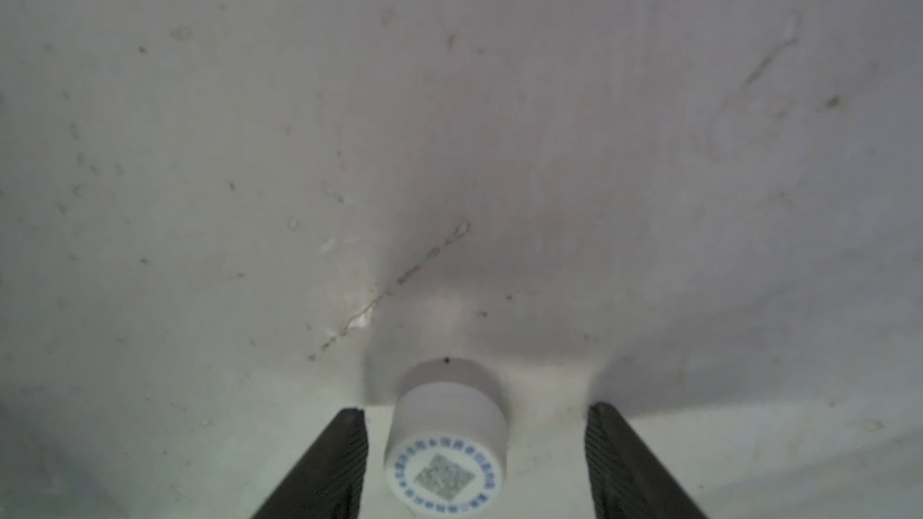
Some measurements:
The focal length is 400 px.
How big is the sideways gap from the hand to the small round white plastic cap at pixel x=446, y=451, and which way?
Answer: 0.7 centimeters to the left.
